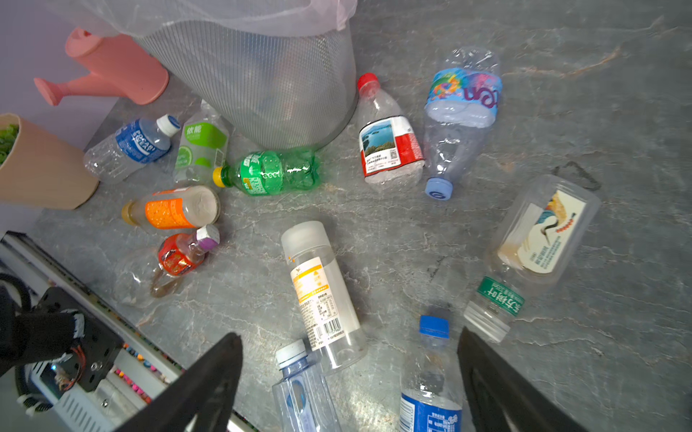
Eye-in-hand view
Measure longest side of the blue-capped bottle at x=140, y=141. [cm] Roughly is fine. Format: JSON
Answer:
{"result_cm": 17}
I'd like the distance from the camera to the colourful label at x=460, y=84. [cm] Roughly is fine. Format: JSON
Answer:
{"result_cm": 31}
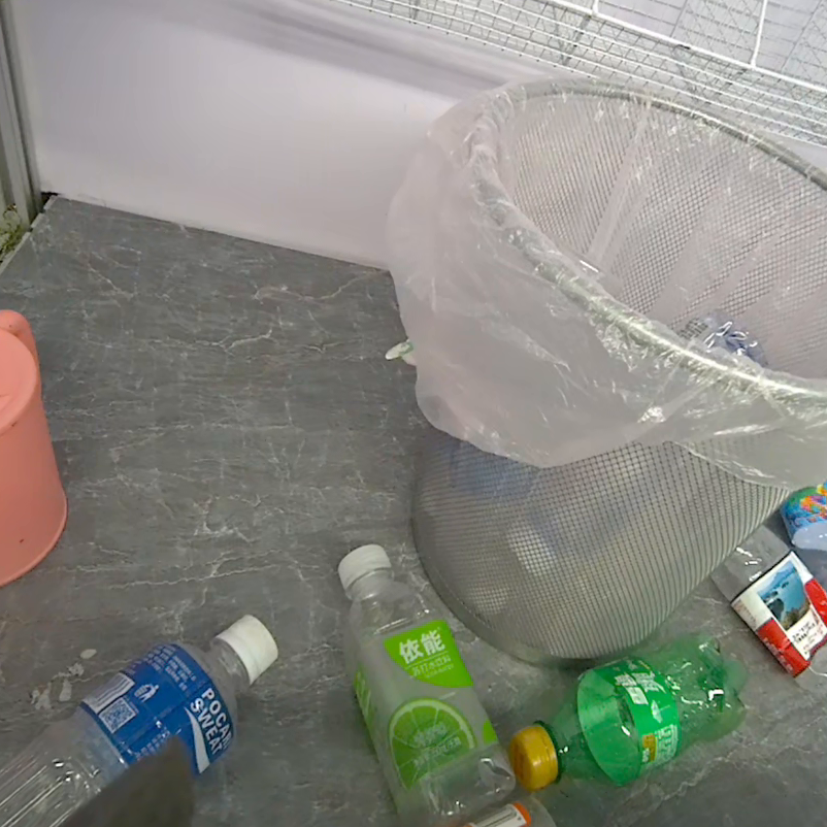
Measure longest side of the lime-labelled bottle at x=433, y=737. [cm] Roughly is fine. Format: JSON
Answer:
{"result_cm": 16}
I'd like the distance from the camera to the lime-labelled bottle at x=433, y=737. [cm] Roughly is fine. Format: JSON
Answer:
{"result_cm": 37}
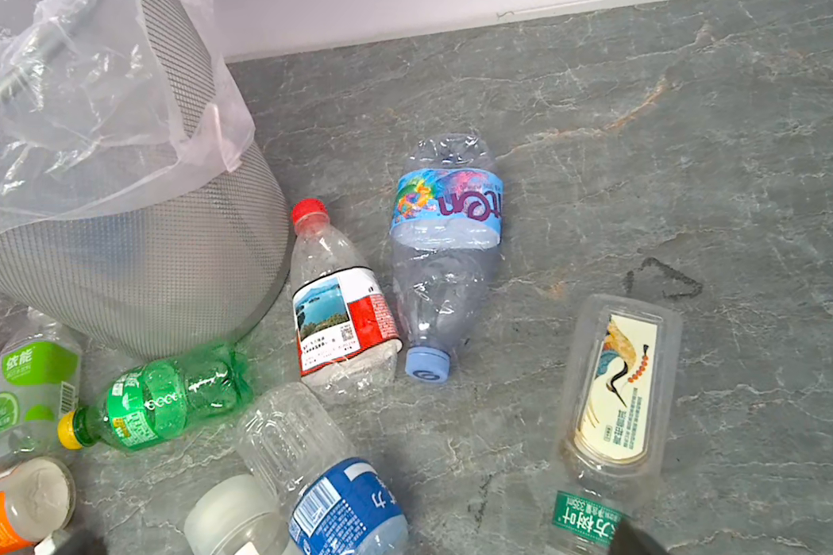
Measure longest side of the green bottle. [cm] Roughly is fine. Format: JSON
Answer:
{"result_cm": 17}
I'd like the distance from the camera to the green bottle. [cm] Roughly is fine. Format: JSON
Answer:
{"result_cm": 41}
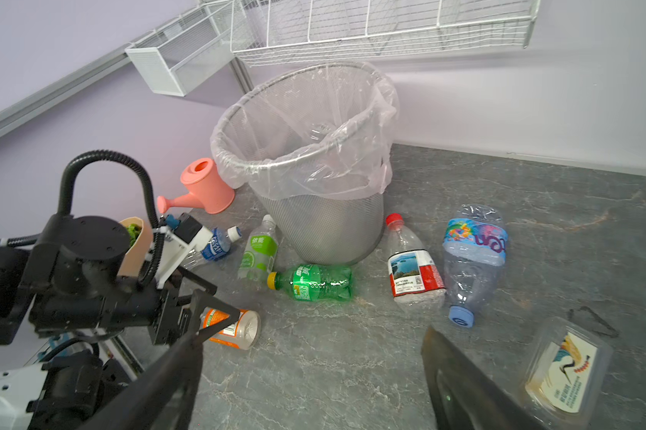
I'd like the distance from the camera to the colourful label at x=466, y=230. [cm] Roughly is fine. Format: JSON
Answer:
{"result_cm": 44}
